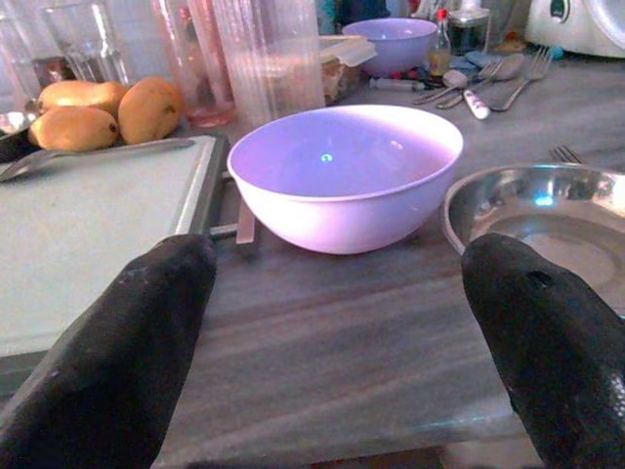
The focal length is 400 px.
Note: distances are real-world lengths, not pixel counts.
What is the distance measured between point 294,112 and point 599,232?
0.27 meters

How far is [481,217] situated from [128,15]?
548 millimetres

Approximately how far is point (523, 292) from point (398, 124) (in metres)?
0.22

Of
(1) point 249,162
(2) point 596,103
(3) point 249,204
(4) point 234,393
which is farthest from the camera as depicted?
(2) point 596,103

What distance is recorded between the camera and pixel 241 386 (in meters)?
0.18

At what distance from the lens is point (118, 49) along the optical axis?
1.772ft

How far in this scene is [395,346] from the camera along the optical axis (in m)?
0.19

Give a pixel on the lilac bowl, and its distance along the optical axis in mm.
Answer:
(344, 174), 288 mm

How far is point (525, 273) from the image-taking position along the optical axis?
7.5 cm

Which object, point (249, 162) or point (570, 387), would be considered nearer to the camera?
point (570, 387)

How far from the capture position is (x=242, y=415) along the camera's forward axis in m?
0.17

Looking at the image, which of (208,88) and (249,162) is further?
(208,88)

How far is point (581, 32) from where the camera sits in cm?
50.8

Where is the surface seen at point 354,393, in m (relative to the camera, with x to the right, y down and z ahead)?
(0.017, 0.069, 0.169)

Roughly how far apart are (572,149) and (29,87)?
2.356 ft

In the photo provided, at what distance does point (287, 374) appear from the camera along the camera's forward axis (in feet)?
0.59

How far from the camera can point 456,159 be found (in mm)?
200

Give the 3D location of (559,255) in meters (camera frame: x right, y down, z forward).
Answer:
(0.139, 0.013, 0.223)
